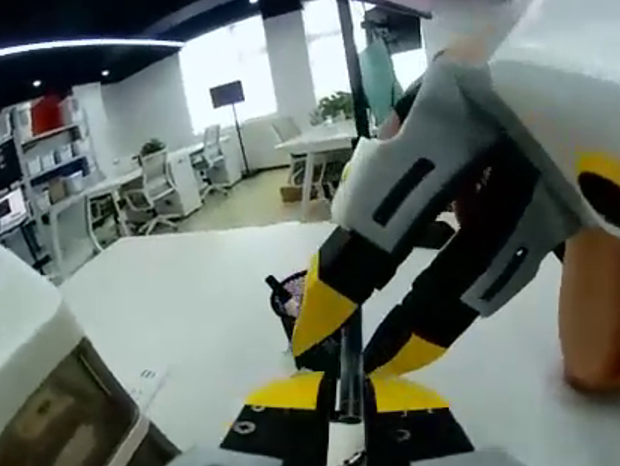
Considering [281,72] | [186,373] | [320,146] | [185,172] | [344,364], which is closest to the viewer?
[344,364]

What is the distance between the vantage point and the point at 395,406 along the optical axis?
76mm

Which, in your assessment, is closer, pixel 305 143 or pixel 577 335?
pixel 577 335

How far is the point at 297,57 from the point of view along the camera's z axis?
13.308ft

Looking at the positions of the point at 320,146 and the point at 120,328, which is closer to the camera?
the point at 120,328

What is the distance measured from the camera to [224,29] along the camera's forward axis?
13.368ft

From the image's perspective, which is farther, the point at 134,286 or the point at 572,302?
the point at 134,286

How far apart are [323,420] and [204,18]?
5.221m

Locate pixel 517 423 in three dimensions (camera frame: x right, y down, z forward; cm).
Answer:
(18.3, 17.9, 20.6)

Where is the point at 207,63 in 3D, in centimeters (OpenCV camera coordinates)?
(-170.6, -265.8, 437.6)

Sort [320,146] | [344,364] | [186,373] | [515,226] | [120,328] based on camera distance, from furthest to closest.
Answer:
[320,146] > [120,328] > [186,373] > [344,364] > [515,226]

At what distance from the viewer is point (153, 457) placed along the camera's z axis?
14.2 centimetres

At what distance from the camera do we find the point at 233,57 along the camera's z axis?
13.952 feet

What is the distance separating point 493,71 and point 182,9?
465.6cm

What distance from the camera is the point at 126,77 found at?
4.660 meters

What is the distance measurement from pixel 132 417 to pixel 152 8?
181.20 inches

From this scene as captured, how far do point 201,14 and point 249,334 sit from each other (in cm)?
493.0

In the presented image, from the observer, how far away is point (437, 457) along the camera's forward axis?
52 mm

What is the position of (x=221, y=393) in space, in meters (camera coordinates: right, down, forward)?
(-0.109, 0.188, 0.332)

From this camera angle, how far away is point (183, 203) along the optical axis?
144.93 inches

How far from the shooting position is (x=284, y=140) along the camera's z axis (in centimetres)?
261.5

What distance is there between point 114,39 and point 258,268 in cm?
429.5

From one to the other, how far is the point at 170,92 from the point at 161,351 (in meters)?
5.378
